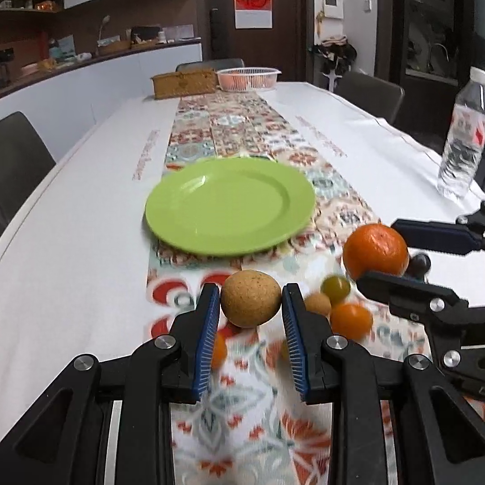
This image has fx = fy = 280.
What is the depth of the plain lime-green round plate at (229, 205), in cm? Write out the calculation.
Actual size ≈ 21.3 cm
Edge pixels: (145, 207), (315, 207)
Apparent size = 315 - 145 = 170 px
Depth = focal length · actual size / apparent size = 280 · 21.3 / 170 = 35.1 cm
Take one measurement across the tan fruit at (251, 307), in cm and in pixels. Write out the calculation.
Actual size ≈ 3.2 cm
Edge pixels: (251, 269), (251, 329)
Apparent size = 329 - 269 = 60 px
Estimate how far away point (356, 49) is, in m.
1.838
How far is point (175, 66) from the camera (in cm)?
171.6
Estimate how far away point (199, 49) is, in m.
1.686
